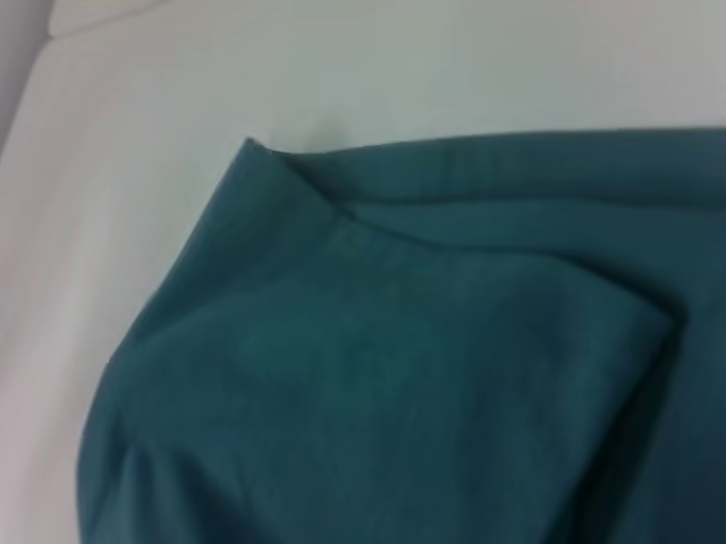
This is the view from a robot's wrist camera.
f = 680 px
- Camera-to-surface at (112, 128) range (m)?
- Somewhere near 0.533 m.
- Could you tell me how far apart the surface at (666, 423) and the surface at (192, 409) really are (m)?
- Estimated: 0.179 m.
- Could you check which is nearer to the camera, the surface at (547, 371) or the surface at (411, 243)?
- The surface at (547, 371) is closer to the camera.
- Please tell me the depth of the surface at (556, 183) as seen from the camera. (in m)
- Its depth is about 0.273 m.
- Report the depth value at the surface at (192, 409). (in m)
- The depth is 0.284 m.
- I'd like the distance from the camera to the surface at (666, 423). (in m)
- The camera is 0.207 m from the surface at (666, 423).
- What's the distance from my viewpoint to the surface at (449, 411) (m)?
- It's about 0.234 m away.
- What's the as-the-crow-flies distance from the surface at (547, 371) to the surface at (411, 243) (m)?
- Estimated: 0.092 m.
